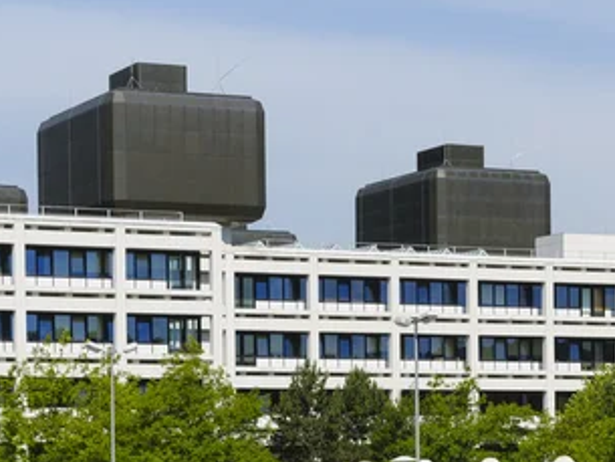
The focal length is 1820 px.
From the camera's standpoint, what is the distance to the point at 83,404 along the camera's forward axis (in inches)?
3128

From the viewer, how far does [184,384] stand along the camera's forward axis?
7955 cm

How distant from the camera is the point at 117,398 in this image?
77663 mm

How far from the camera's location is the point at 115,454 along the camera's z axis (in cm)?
7460

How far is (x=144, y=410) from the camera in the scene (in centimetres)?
7794

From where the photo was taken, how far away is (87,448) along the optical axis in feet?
247

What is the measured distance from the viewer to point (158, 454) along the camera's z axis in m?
76.5
